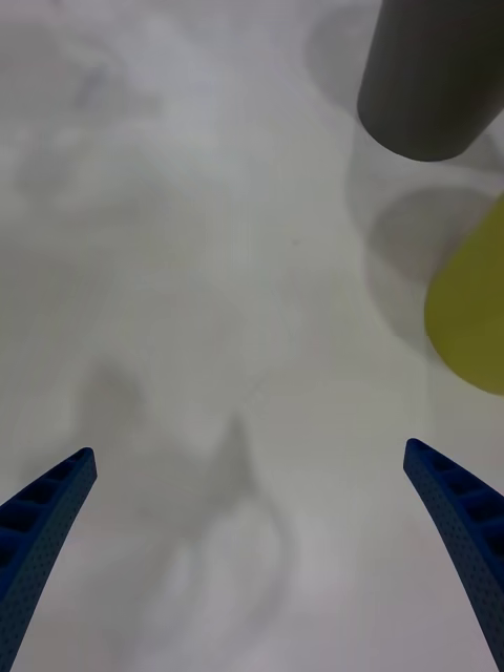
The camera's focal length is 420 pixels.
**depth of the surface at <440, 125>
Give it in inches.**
17.4 in

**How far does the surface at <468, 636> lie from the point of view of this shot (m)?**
0.337 m

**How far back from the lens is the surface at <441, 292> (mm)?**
400 mm

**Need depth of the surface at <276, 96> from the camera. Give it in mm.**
509 mm

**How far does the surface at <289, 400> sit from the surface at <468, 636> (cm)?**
24.2 cm

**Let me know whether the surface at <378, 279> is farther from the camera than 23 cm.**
yes

